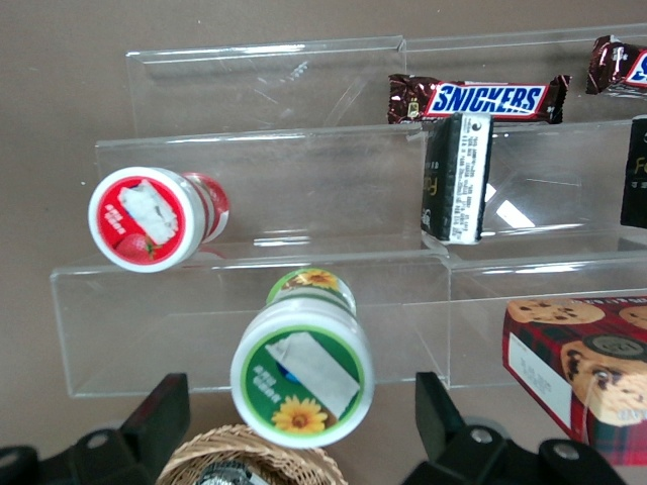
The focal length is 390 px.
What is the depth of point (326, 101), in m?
0.353
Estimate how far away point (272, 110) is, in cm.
35.4
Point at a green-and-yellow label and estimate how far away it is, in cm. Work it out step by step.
Pixel: (302, 376)
Opposite edges: (248, 408), (356, 354)
Size in the image = sqrt((356 - 248)^2 + (408 - 354)^2) = 121 px
Actual size ≈ 4.5 cm
Depth = focal length * actual size / size in the image = 390 * 4.5 / 121 = 14.5 cm
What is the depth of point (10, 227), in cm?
36.9
